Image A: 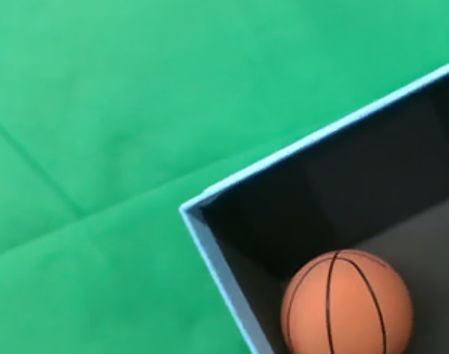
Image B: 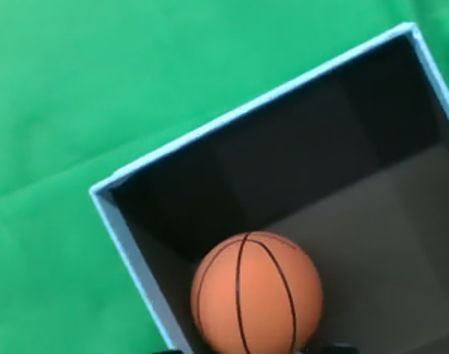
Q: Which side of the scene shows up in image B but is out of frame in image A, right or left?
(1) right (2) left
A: (1) right
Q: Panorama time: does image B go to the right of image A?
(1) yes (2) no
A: (1) yes
